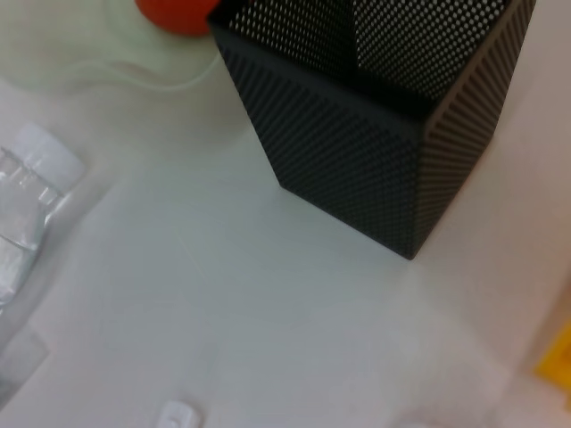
> Does the camera see the surface at 400,161 from a shorter distance than the surface at 286,244? Return a boolean.
true
> Locate the bottle cap with one point. Write 'not visible' for anything that's not in the picture.
45,157
> If I'm looking through this camera, how far away is the surface at 136,176? Tell me briefly.
Somewhere near 27.6 cm.
> Find a pen holder. Give the pixel, then the depth in cm. Write 'not visible' for anything that's not in the picture.
357,135, 16.6 cm
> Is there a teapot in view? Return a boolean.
false
